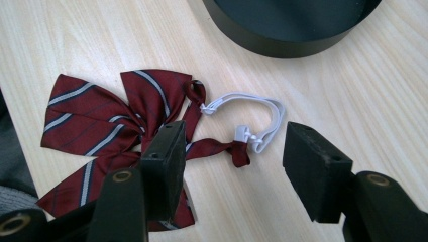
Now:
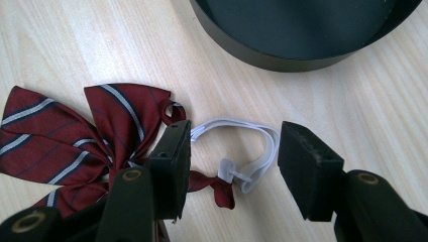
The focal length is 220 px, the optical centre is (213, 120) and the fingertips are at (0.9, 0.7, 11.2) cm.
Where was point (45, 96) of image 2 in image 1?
[86, 81]
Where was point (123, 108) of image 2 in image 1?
[154, 88]
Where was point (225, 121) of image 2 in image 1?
[239, 95]
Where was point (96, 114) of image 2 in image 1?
[130, 94]
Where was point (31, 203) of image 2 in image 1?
[69, 173]
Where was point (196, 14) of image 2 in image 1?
[210, 15]
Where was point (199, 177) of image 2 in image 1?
[216, 144]
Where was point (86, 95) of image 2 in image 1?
[122, 78]
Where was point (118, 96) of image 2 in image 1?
[149, 78]
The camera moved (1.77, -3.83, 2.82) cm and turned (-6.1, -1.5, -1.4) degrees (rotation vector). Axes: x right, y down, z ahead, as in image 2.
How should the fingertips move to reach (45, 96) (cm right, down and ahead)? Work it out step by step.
Match in image 1: (86, 81)
Lens distortion: small
With the camera's turn undone = (86, 81) rotated by (6.1, 1.5, 1.4) degrees = (92, 54)
Disparity in x = 92 − 45 = 47 px
Pixels from centre = 92 − 213 = -121 px
Depth = (focal length × move right − pixels from centre × move ahead) ÷ disparity = (220 × 1.77 − (-121) × 2.82) ÷ 47 = (389.4 − (-341.22)) ÷ 47 = 730.62 ÷ 47 = 15.5 cm
Right of the camera = (x − centre x) × depth ÷ focal length = (45 − 213) × 15.5 ÷ 220 = -11.8 cm
Down from the camera = (y − centre y) × depth ÷ focal length = (96 − 120) × 15.5 ÷ 220 = -1.7 cm
Offset = (right, down, depth) − fingertips = (-11.8, -1.7, 15.5) − (0.9, 0.7, 11.2) = (-12.7, -2.4, 4.3) cm
Would closing now pinch that exact spot? no
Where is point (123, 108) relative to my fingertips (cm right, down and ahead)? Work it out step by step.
Match in image 1: (154, 88)
Lens distortion: small
With the camera's turn undone = (154, 88) rotated by (6.1, 1.5, 1.4) degrees = (160, 63)
Disparity in y = 63 − 108 = -45 px
Pixels from centre = 63 − 120 = -57 px
Depth = (focal length × move down − pixels from centre × move ahead) ÷ disparity = (220 × (-3.83) − (-57) × 2.82) ÷ (-45) = (-842.6 − (-160.74)) ÷ (-45) = -681.86 ÷ (-45) = 15.2 cm
Right of the camera = (x − centre x) × depth ÷ focal length = (123 − 213) × 15.2 ÷ 220 = -6.2 cm
Down from the camera = (y − centre y) × depth ÷ focal length = (108 − 120) × 15.2 ÷ 220 = -0.8 cm
Offset = (right, down, depth) − fingertips = (-6.2, -0.8, 15.2) − (0.9, 0.7, 11.2) = (-7.1, -1.5, 4.0) cm
Would closing now pinch that exact spot? no
